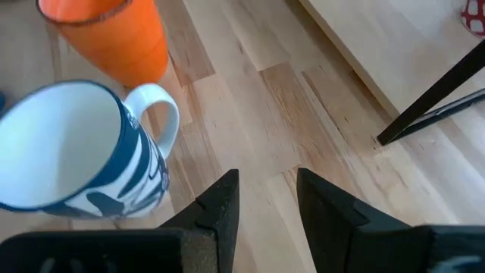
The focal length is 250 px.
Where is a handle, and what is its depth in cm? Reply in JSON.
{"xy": [148, 94], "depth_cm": 16.3}
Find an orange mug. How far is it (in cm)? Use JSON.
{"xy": [111, 29], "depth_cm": 19.7}
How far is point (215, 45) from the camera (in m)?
0.304
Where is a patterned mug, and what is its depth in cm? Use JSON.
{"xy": [83, 167], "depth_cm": 17.4}
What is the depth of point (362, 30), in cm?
23.8
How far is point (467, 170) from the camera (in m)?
0.221
